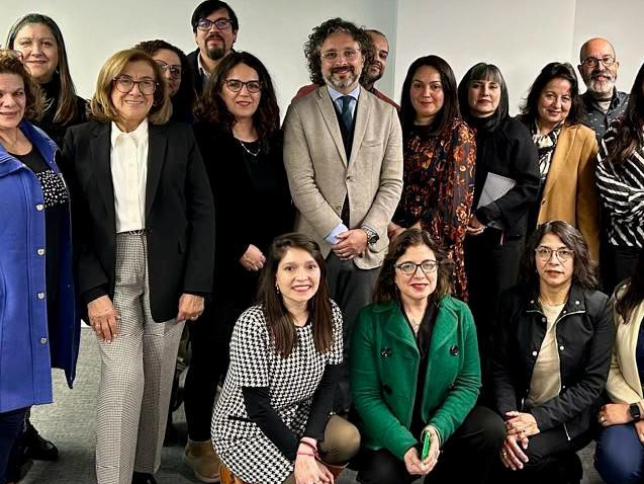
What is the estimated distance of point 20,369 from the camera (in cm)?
202

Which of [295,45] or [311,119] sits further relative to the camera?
[295,45]

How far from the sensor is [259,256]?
8.43 feet

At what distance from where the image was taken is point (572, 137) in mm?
3101

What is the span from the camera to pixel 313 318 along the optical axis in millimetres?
2325

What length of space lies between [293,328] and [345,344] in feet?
1.88

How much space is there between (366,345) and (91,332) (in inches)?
93.9

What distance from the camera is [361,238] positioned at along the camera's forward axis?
2.65m

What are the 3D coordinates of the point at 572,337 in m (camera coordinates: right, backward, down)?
(0.88, -2.51, 0.34)

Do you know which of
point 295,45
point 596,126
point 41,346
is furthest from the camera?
point 295,45

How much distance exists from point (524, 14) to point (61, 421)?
328 centimetres

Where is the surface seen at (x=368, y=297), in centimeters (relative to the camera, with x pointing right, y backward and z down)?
(18, -278, 22)

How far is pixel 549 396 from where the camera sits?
2.55 metres

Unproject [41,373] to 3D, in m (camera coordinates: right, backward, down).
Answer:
(-0.83, -2.06, 0.39)

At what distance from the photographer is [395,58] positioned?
410 cm

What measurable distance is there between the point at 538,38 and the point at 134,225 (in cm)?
290

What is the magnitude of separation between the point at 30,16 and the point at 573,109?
2292mm

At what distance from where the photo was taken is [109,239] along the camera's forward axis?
7.04 feet

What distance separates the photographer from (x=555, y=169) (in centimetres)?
311

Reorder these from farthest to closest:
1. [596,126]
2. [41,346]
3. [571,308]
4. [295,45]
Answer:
[295,45]
[596,126]
[571,308]
[41,346]

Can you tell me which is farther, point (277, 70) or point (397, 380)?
point (277, 70)

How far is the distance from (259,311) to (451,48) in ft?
8.01

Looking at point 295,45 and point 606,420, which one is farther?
point 295,45
